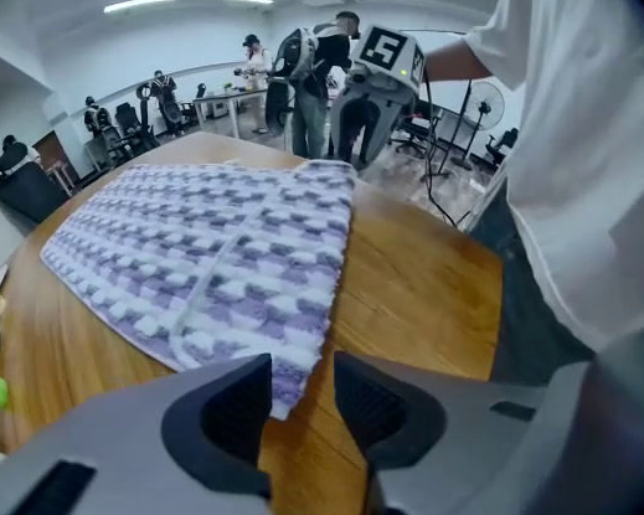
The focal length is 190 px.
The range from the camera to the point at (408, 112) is 23.7 cm.
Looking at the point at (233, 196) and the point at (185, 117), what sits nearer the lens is the point at (233, 196).
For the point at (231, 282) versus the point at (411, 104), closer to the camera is the point at (231, 282).
